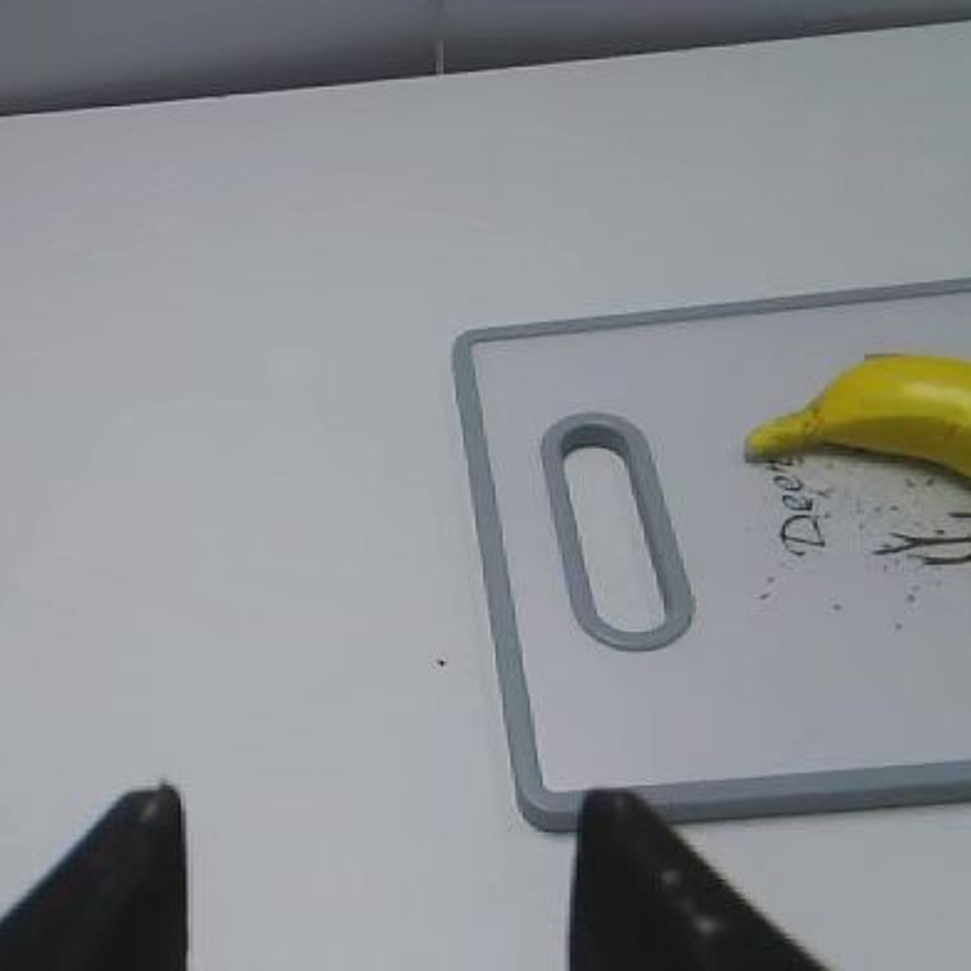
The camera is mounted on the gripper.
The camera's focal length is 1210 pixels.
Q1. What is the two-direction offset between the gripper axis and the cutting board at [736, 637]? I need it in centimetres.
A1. The sideways and vertical offset from the gripper's axis to the cutting board at [736, 637] is 12.1 cm to the right and 9.1 cm down.

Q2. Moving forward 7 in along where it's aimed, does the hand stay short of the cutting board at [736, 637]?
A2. Yep.

